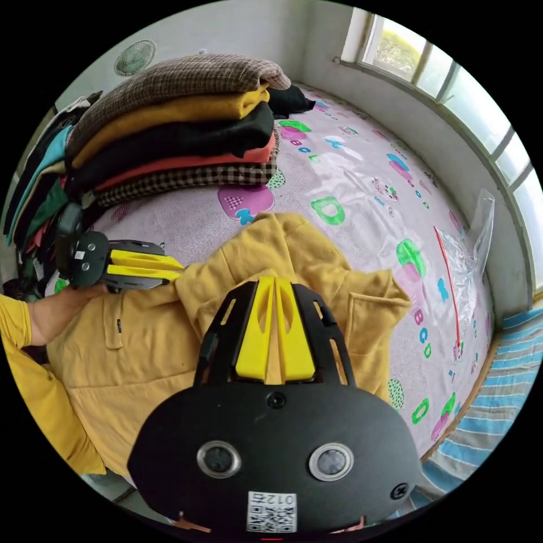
Quick check: how far is the spot at (288, 162) from the spot at (264, 160)? Use millimetres.

179 millimetres

what's the real distance the spot at (223, 213) to the spot at (297, 198)
Use millimetres.

209 millimetres

Check if the spot at (223, 213) is closer to camera than the spot at (399, 195). Return a boolean.

true

What's the camera depth reading for the spot at (235, 214)? Use millimetres.

378 millimetres

For this image, determine the depth of the spot at (288, 162). Use millimetres.

456 millimetres

What's the range from the camera to the spot at (384, 240)? Use millimetres.

407 millimetres

depth of the spot at (297, 198)
Use millimetres.

413 millimetres

How far does the camera sit from the spot at (264, 160)? Use millimetres.

330 millimetres

